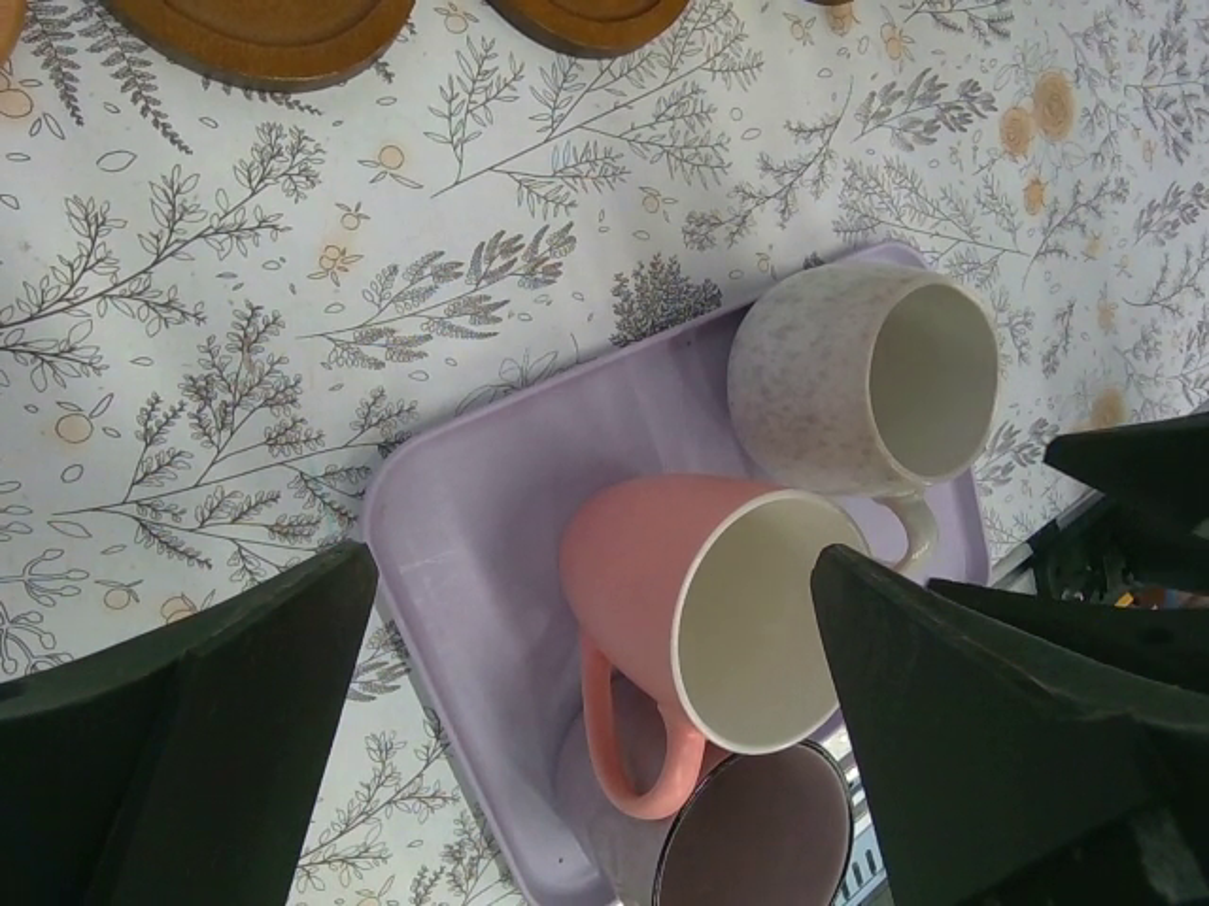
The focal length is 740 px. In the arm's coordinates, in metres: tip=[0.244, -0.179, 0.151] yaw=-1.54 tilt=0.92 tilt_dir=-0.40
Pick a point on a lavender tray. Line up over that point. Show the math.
Lavender tray: pixel (473, 504)
Spot straight below the gripper: (415, 490)
Error right in the image ≈ 0.022 m
Error up in the image ≈ -0.006 m
Image right, in the arm's axes = (cos(yaw), sin(yaw)) = (cos(-1.54), sin(-1.54)) = (0.031, -1.000)
Image up, in the arm's axes = (-sin(yaw), cos(yaw)) = (1.000, 0.031)
Move = error right × image right + error up × image up = 0.022 × (0.031, -1.000) + (-0.006) × (1.000, 0.031) = (-0.005, -0.022) m
Goal = tip + move = (0.244, -0.179) + (-0.005, -0.022) = (0.239, -0.201) m
Length of the move = √((-0.005)² + (-0.022)²) = 0.023 m
Lined up before moving (within 0.02 m)? 0.023 ≥ 0.02, so no
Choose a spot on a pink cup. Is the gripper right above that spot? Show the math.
Pink cup: pixel (686, 567)
Spot straight below the gripper: (415, 490)
Error right in the image ≈ 0.050 m
Error up in the image ≈ -0.014 m
Image right, in the arm's axes = (cos(yaw), sin(yaw)) = (cos(-1.54), sin(-1.54)) = (0.031, -1.000)
Image up, in the arm's axes = (-sin(yaw), cos(yaw)) = (1.000, 0.031)
Move = error right × image right + error up × image up = 0.050 × (0.031, -1.000) + (-0.014) × (1.000, 0.031) = (-0.012, -0.050) m
Goal = tip + move = (0.244, -0.179) + (-0.012, -0.050) = (0.232, -0.229) m
Length of the move = √((-0.012)² + (-0.050)²) = 0.051 m
Lined up (within 0.02 m)? 0.051 ≥ 0.02, so no
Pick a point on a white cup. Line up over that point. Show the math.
White cup: pixel (862, 376)
Spot straight below the gripper: (415, 490)
Error right in the image ≈ 0.130 m
Error up in the image ≈ 0.042 m
Image right, in the arm's axes = (cos(yaw), sin(yaw)) = (cos(-1.54), sin(-1.54)) = (0.031, -1.000)
Image up, in the arm's axes = (-sin(yaw), cos(yaw)) = (1.000, 0.031)
Move = error right × image right + error up × image up = 0.130 × (0.031, -1.000) + 0.042 × (1.000, 0.031) = (0.046, -0.129) m
Goal = tip + move = (0.244, -0.179) + (0.046, -0.129) = (0.290, -0.308) m
Length of the move = √(0.046² + (-0.129)²) = 0.137 m
Lined up before moving (within 0.02 m)? 0.137 ≥ 0.02, so no
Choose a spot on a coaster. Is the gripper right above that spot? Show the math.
Coaster: pixel (274, 46)
Spot straight below the gripper: (415, 490)
Error right in the image ≈ -0.046 m
Error up in the image ≈ 0.143 m
Image right, in the arm's axes = (cos(yaw), sin(yaw)) = (cos(-1.54), sin(-1.54)) = (0.031, -1.000)
Image up, in the arm's axes = (-sin(yaw), cos(yaw)) = (1.000, 0.031)
Move = error right × image right + error up × image up = -0.046 × (0.031, -1.000) + 0.143 × (1.000, 0.031) = (0.142, 0.050) m
Goal = tip + move = (0.244, -0.179) + (0.142, 0.050) = (0.386, -0.129) m
Length of the move = √(0.142² + 0.050²) = 0.151 m
Lined up (within 0.02 m)? 0.151 ≥ 0.02, so no
